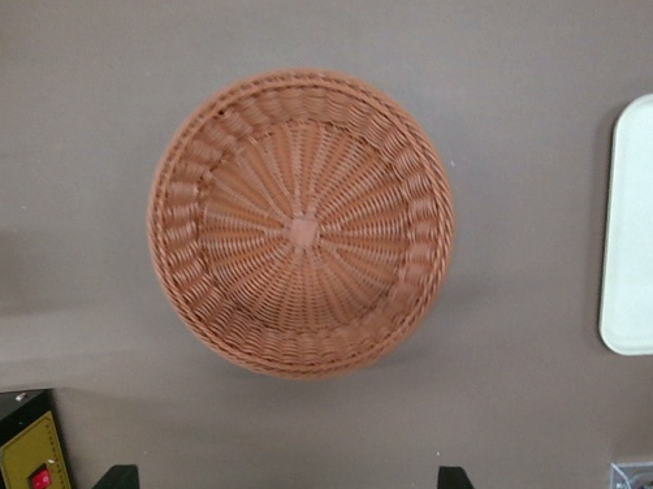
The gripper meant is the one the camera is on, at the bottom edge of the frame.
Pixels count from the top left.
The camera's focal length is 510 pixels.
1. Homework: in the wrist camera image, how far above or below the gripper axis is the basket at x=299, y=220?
up 8.6 cm
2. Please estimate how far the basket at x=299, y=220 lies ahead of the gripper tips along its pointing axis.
about 37.6 cm
